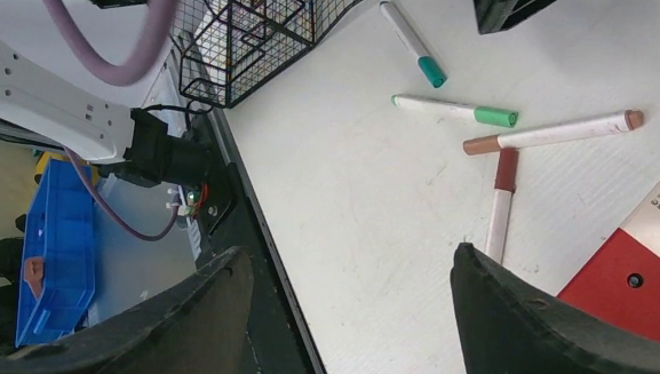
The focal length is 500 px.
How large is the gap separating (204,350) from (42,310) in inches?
37.03

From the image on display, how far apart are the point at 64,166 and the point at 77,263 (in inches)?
10.01

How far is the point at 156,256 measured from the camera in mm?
767

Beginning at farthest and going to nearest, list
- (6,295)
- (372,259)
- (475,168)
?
(6,295), (372,259), (475,168)

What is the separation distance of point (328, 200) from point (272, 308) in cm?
13.3

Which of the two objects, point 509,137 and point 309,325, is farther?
point 309,325

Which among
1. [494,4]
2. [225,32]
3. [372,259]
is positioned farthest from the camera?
[225,32]

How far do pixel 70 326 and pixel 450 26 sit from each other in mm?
885

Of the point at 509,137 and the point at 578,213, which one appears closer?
the point at 578,213

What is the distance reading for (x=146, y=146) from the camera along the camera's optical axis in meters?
0.606

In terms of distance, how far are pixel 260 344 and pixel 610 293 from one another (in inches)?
14.39

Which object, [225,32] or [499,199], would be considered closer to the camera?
[499,199]

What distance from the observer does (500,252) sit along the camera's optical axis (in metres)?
0.342

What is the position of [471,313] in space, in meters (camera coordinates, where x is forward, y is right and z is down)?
(0.121, 0.035, 0.032)

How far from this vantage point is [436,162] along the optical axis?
40.3cm

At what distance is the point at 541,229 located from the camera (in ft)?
1.070

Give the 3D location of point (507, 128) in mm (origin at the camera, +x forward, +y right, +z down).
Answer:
(361, 132, -43)

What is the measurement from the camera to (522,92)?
1.175 feet

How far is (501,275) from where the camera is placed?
11.2 centimetres

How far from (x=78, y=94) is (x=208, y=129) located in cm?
20.8

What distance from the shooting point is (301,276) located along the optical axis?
502 mm

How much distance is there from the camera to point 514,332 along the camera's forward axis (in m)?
0.088

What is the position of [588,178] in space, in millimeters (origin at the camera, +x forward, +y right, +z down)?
(310, 167, -5)
